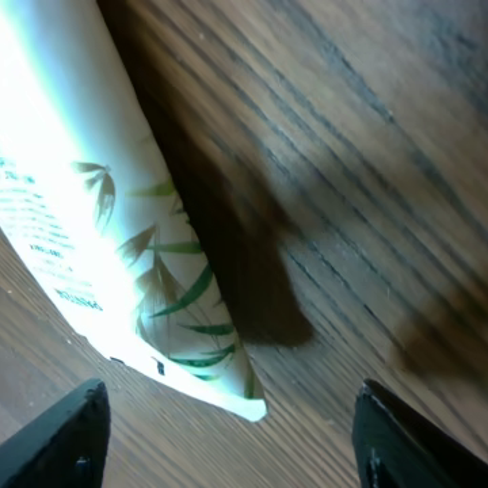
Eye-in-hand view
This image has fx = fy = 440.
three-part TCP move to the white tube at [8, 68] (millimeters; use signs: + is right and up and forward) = -37, 67, 7
